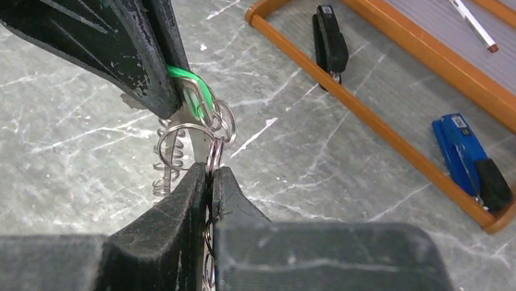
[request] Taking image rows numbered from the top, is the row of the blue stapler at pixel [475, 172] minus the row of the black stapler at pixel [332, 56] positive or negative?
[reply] Positive
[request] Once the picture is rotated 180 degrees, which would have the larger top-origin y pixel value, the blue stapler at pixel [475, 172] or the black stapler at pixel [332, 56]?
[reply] The black stapler
